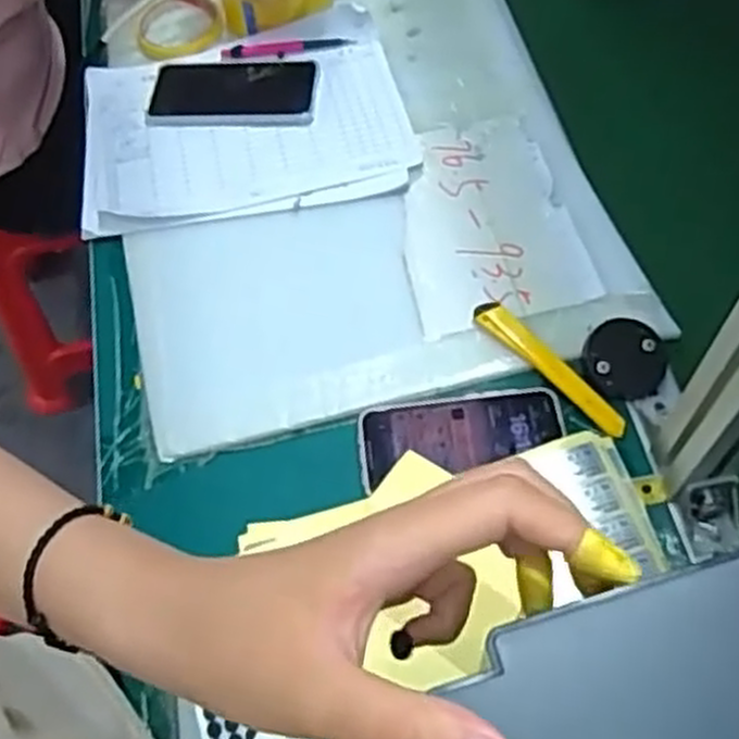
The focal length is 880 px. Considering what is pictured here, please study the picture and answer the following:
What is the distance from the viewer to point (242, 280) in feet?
2.412

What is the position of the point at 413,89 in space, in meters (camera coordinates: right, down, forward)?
(0.042, -0.274, 0.830)

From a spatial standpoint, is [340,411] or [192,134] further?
[192,134]

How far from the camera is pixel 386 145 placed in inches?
30.82

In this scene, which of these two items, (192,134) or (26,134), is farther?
(26,134)

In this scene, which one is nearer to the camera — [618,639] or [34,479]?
[618,639]

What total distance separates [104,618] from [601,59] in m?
1.108

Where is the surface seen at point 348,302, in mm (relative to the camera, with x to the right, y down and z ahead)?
(-19, -58, 718)

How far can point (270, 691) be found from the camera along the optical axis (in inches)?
9.94

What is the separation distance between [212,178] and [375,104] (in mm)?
171

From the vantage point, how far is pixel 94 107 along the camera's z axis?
0.831 m

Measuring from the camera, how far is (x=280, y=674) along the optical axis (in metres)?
0.252

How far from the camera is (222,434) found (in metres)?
0.665

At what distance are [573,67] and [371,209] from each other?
0.594 metres

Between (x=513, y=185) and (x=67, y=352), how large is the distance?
0.855m

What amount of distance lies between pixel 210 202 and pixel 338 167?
119 millimetres

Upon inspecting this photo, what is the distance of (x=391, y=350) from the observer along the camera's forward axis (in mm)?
691

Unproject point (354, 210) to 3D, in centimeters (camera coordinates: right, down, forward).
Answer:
(-1.4, -14.1, 75.3)

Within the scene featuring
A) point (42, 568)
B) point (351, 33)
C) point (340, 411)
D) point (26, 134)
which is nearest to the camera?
point (42, 568)

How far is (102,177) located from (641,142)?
2.687 feet

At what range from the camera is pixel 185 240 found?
75.3 centimetres

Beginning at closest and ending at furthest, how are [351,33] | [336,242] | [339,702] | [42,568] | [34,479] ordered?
1. [339,702]
2. [42,568]
3. [34,479]
4. [336,242]
5. [351,33]

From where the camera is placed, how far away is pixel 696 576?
0.839 feet
